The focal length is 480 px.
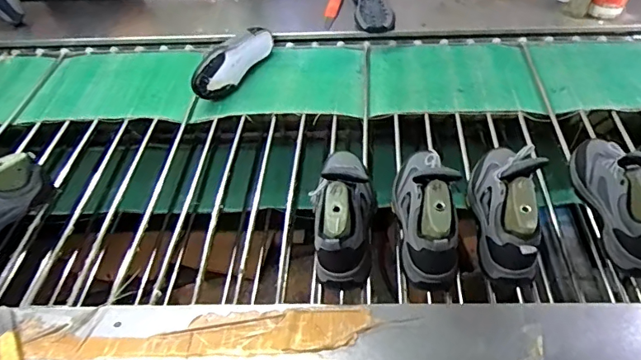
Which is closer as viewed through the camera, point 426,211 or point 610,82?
point 426,211

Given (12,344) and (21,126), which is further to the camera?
(21,126)

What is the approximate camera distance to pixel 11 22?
1.280 metres

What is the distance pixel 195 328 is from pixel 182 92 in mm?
660

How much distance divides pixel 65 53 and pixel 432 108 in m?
0.930

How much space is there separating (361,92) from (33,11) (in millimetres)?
904

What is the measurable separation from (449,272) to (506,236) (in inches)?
4.28

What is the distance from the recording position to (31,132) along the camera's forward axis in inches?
43.03

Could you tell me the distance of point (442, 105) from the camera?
43.07 inches

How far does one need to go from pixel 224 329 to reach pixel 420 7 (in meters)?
1.001

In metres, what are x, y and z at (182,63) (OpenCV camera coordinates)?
(-0.337, -0.287, 1.214)

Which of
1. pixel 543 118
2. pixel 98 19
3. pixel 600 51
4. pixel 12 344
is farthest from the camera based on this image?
pixel 98 19

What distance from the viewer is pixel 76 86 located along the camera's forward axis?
1.169 m

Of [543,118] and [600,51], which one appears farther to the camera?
[600,51]

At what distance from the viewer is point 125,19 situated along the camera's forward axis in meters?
1.426

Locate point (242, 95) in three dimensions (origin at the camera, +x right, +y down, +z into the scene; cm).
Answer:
(-17.9, -19.7, 113.9)

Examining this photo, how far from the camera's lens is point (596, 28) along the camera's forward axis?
4.077ft

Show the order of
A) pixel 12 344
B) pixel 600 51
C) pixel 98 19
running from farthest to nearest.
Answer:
pixel 98 19, pixel 600 51, pixel 12 344

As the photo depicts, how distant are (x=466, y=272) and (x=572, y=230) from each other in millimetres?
300

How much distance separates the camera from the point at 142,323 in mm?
734

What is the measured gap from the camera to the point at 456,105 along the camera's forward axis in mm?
1090

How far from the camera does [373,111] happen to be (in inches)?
42.93

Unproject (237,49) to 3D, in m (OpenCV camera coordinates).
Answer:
(-0.189, -0.300, 1.124)
